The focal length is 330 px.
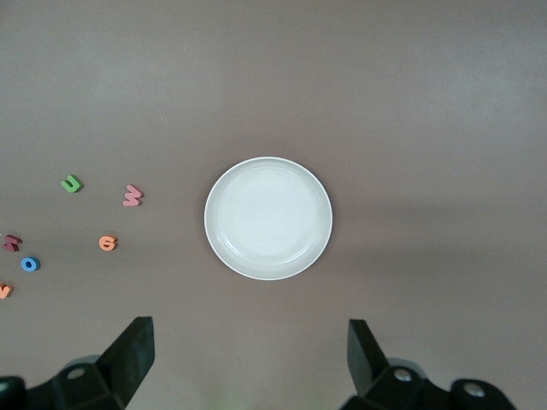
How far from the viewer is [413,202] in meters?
0.527

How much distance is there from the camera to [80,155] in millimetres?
516

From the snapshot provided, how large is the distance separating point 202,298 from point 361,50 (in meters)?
0.469

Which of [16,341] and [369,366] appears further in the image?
[16,341]

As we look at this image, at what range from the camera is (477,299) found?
0.564 metres

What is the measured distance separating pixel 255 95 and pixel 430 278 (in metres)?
0.415

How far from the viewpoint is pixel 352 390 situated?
0.610 metres

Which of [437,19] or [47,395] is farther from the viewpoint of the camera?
[437,19]

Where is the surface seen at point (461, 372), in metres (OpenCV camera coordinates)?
(0.340, 0.304, 0.597)

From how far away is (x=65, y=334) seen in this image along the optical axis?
0.592 m

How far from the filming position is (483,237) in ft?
1.767

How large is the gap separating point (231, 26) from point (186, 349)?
541 millimetres

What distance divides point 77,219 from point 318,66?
1.492ft

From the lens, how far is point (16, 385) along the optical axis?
0.392 ft

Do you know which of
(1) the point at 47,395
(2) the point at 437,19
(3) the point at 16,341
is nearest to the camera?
(1) the point at 47,395

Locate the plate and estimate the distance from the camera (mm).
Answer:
(269,219), 533 mm

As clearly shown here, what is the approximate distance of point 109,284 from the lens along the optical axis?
0.567 m

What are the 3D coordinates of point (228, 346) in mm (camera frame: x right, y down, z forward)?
(-85, 252, 593)
